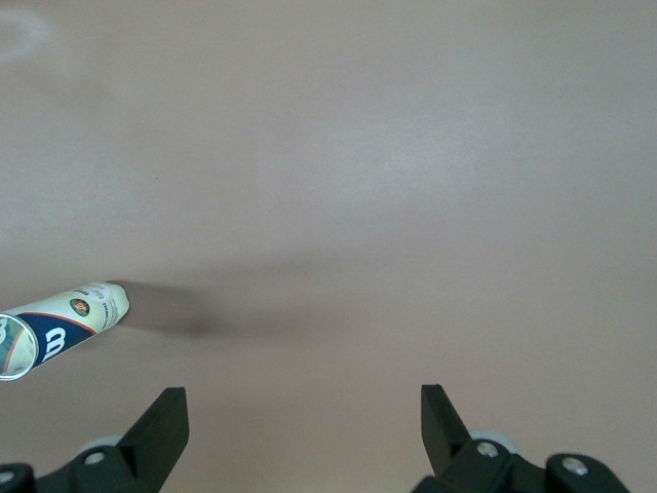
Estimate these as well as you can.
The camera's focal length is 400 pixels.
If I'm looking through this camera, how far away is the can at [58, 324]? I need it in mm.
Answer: 475
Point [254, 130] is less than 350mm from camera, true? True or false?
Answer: False
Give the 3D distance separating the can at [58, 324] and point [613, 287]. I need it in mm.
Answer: 786
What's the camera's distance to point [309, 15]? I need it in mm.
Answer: 583
